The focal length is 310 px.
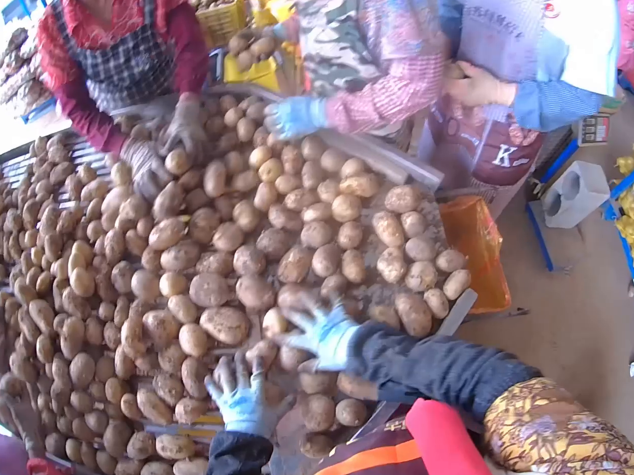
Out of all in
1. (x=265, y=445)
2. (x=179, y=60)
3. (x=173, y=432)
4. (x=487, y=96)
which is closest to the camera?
(x=265, y=445)

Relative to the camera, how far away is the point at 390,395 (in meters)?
0.41

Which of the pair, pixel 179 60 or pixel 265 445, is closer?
pixel 265 445

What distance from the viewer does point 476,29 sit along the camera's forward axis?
52.2 cm

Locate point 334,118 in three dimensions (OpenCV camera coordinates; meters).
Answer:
(0.031, -0.230, 0.570)

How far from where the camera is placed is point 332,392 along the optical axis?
0.51m

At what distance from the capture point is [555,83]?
44.6cm

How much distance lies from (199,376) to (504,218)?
1.63 metres

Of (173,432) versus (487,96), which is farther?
(487,96)

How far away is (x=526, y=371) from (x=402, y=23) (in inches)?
18.96

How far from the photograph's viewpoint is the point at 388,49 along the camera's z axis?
0.41 metres

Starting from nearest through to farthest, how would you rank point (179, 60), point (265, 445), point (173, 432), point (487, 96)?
point (265, 445)
point (173, 432)
point (487, 96)
point (179, 60)

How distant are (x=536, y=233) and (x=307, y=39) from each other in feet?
4.66

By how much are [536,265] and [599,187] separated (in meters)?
0.54

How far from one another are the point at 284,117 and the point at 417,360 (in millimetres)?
505

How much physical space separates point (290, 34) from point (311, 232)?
577 mm

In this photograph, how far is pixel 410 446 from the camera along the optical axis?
0.26 m

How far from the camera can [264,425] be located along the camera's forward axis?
410 millimetres

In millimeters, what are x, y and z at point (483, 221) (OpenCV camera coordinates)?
(413, -35, 697)

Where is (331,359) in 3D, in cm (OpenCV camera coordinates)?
(1.9, 19.4, 47.0)

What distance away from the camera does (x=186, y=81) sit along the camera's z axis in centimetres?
66.9

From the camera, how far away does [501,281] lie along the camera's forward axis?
63.9 cm
